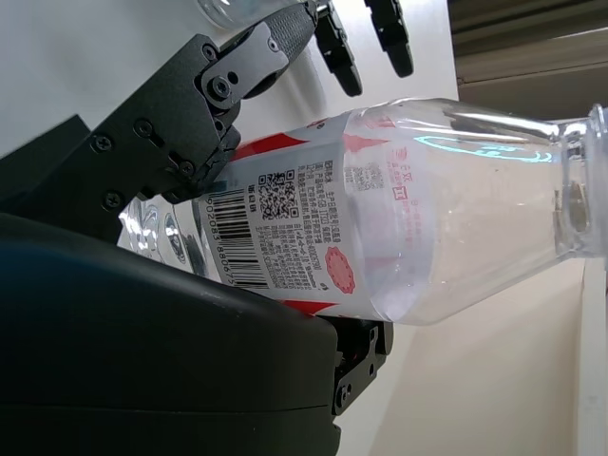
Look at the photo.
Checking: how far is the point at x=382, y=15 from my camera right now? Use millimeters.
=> Roughly 343 millimeters.
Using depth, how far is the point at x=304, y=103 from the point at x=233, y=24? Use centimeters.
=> It's about 11.5 centimeters.
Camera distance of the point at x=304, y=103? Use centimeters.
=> 38.8 centimeters.
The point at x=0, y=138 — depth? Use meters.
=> The depth is 0.192 meters.
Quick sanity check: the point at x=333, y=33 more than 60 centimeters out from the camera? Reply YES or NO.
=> NO.
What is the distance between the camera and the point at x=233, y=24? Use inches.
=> 11.5 inches, roughly.
